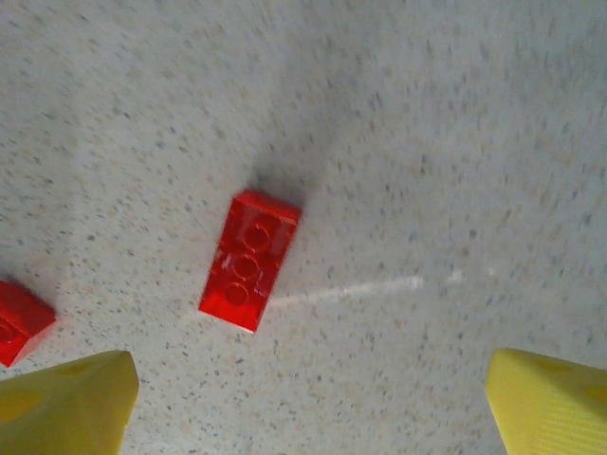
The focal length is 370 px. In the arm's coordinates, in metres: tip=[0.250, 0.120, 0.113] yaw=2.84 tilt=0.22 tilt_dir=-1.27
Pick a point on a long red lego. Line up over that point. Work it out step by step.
Long red lego: at (248, 261)
Where the gripper would land: (334, 245)
Gap right in the image ≈ -0.039 m
Gap up in the image ≈ -0.002 m
Image right, in the arm's axes = (cos(yaw), sin(yaw)) = (cos(2.84), sin(2.84)) = (-0.955, 0.297)
Image up, in the arm's axes = (-sin(yaw), cos(yaw)) = (-0.297, -0.955)
Move = gap right * image right + gap up * image up = -0.039 * (-0.955, 0.297) + (-0.002) * (-0.297, -0.955) = (0.038, -0.010) m
New position = tip + move = (0.250, 0.120) + (0.038, -0.010) = (0.288, 0.110) m
Distance to move = sqrt(0.038^2 + (-0.010)^2) = 0.039 m
Lined up before moving (within 0.02 m)? 0.039 >= 0.02, so no
